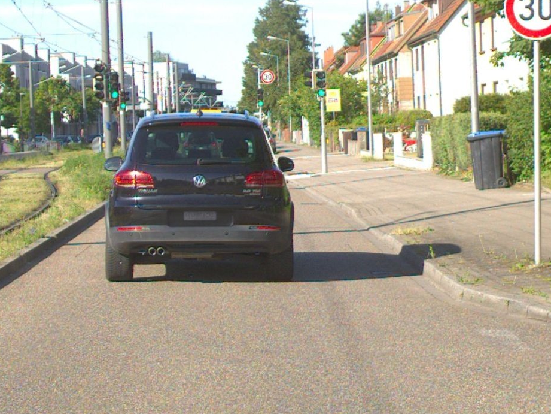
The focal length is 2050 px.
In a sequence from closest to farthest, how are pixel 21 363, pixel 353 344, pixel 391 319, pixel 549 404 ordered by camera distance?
pixel 549 404 → pixel 21 363 → pixel 353 344 → pixel 391 319

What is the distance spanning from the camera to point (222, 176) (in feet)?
62.4

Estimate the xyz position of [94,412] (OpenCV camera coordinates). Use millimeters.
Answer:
(-968, 1089, 10994)

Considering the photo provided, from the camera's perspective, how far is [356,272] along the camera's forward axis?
21.5 m

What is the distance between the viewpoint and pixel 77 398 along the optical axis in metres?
11.6

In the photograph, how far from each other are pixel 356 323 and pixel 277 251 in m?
3.47

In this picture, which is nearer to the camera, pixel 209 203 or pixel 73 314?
pixel 73 314

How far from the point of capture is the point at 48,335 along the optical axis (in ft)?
49.7

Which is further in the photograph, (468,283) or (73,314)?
(468,283)

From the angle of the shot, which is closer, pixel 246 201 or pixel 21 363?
pixel 21 363

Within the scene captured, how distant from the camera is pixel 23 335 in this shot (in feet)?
49.8

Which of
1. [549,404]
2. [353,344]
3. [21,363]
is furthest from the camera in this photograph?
[353,344]

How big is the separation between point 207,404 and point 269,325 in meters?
4.34

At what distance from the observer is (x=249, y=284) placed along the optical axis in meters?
19.7

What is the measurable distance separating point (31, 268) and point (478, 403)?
432 inches

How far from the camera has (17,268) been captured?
68.1 feet

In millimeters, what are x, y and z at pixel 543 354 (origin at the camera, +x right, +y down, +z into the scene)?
(1786, 973, 13671)

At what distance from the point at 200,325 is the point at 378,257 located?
326 inches

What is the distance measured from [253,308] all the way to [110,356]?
11.9 feet

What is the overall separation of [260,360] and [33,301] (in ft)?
16.7

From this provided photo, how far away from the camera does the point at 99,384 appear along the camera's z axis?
12297 millimetres

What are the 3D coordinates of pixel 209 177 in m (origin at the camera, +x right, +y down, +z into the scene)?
(-0.62, -0.28, 19.01)

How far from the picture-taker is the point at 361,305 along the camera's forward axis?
686 inches
